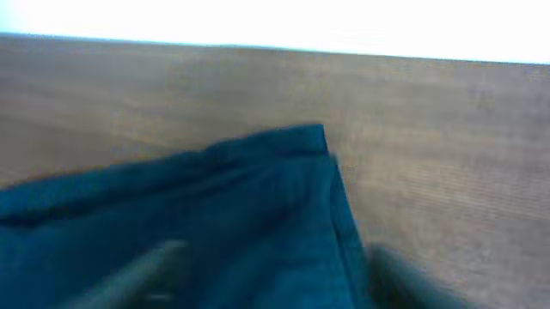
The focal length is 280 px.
> Distance from the end of the fingers to the navy cloth seen at column 245, row 197, please. Roughly is fine. Use a full sentence.
The gap from the gripper tips to the navy cloth seen at column 245, row 197 is around 15 cm.
